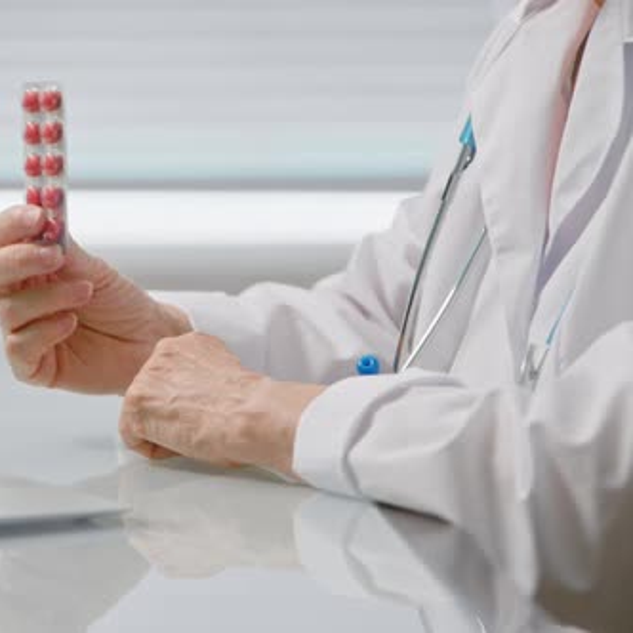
Q: Tell me how far it is between the lab coat cuff at (x=338, y=429) and the stethoscope at (x=407, y=328).
A: 0.33 m.
Q: I need to know: is the lab coat cuff at (x=338, y=429) over 0.5 m from the camera?
A: Yep.
Q: What margin of depth does the stethoscope at (x=407, y=328) have over the blister pack at (x=46, y=157)?
A: 0.22 m.
Q: What's the depth of the surface at (x=368, y=317) in this frame?
A: 1.58 m.
Q: Find the depth of the surface at (x=546, y=254).
A: 1.32 m.
